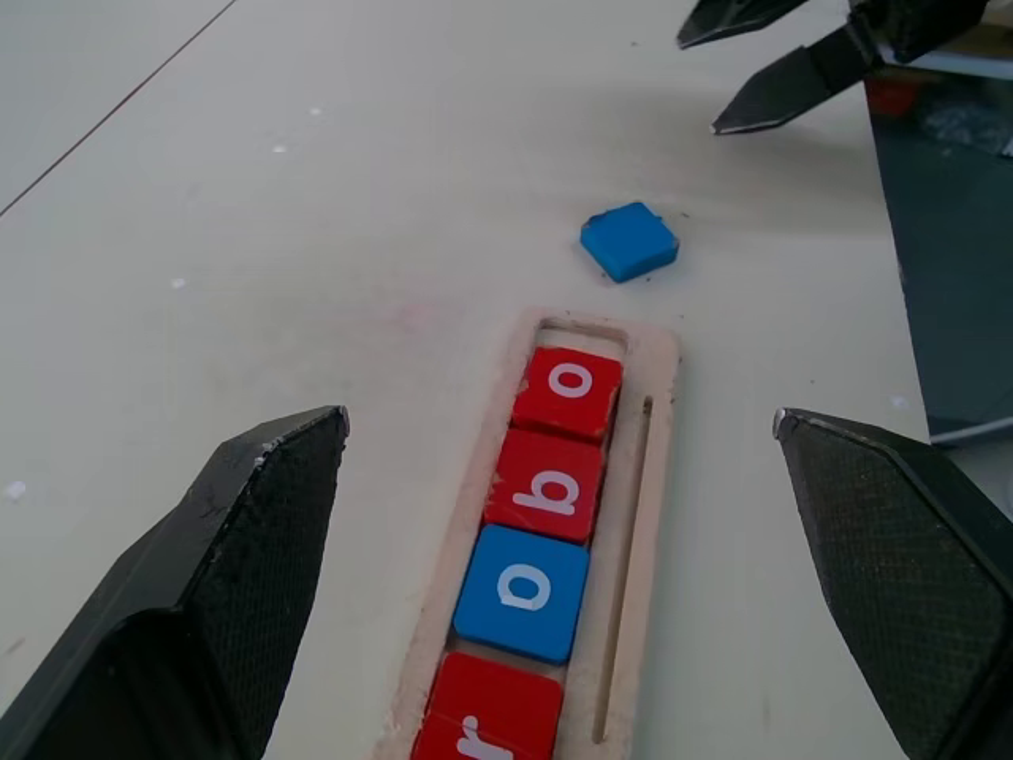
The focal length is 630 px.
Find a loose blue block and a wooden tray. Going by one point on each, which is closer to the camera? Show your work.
Loose blue block: at (629, 243), depth ~ 24.9 cm
Wooden tray: at (635, 523), depth ~ 18.3 cm
Depths: 18.3 < 24.9
Answer: wooden tray
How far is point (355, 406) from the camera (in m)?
0.212
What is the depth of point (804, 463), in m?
0.094
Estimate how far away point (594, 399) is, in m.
0.201
